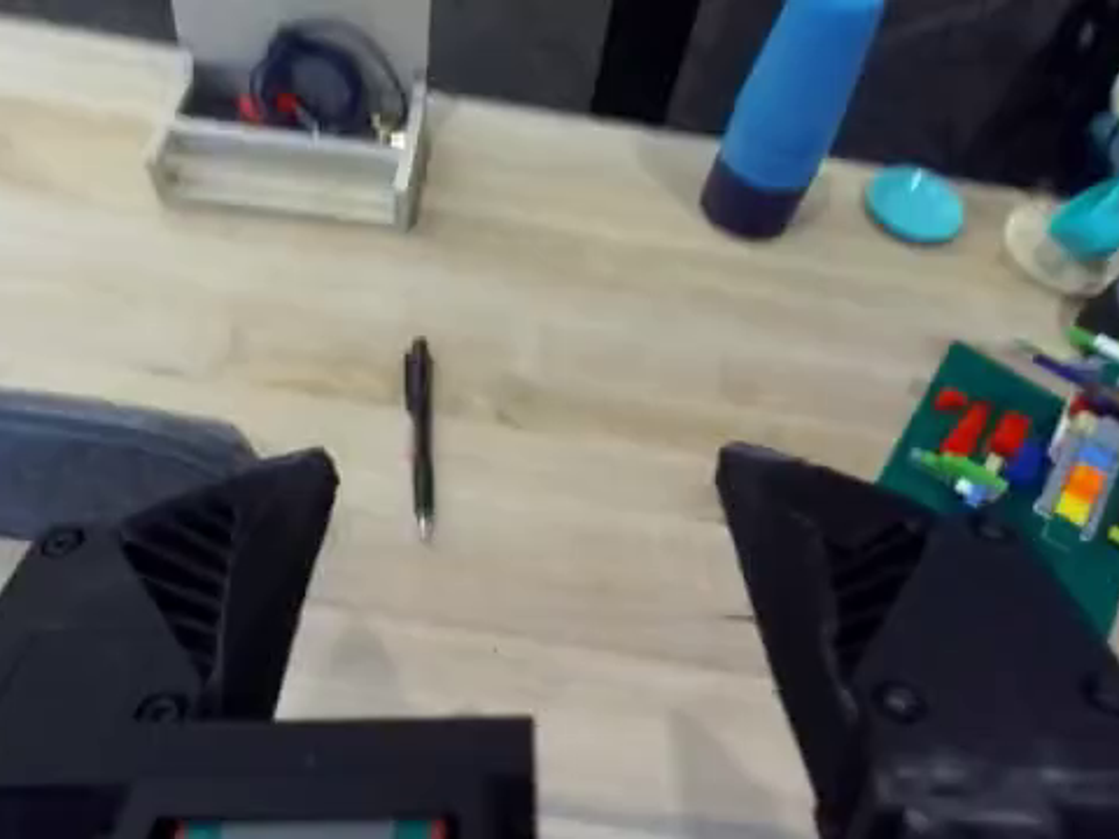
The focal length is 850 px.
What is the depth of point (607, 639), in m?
0.485
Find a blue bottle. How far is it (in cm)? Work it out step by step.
Pixel: (791, 106)
Edges: (739, 88), (837, 130)
Span in the image = √((837 - 739)² + (130 - 88)²) = 107 px
Actual span ≈ 7.3 cm
Depth = focal length × actual span / span in the image = 850 × 7.3 / 107 = 58.0 cm
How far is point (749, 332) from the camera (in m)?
0.615
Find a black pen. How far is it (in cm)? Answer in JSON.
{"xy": [420, 436], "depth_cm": 53.3}
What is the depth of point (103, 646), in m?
0.119
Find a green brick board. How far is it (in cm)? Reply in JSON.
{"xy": [1057, 527], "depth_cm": 48.2}
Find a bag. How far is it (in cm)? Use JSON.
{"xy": [1, 450], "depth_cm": 41.9}
